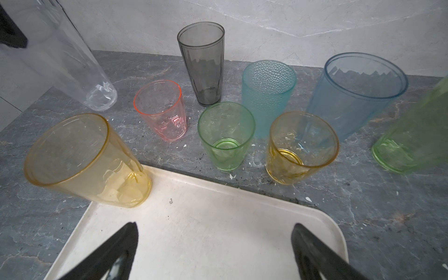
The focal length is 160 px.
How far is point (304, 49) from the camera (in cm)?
41.0
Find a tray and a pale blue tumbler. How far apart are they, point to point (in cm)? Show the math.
Tray: pixel (215, 230), depth ~ 23.4 cm
Pale blue tumbler: pixel (262, 104), depth ~ 23.4 cm
Difference in the image plane ~ 18.9 cm
Depth difference = 23.4 - 23.4 = 0.0 cm
Distance = sqrt(difference in the image plane**2 + depth difference**2) = sqrt(18.9**2 + 0.0**2) = 18.9 cm
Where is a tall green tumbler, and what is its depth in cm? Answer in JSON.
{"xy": [402, 141], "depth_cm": 23.0}
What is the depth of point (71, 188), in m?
0.15
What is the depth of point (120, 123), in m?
0.37
